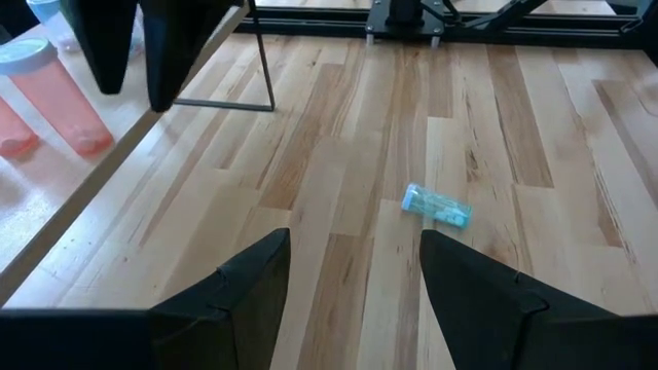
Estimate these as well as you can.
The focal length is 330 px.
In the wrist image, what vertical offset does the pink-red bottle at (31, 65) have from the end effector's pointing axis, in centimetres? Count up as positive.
+5.7
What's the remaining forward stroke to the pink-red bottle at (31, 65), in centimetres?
7.6
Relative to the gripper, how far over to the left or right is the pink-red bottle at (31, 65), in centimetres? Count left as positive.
+15.7
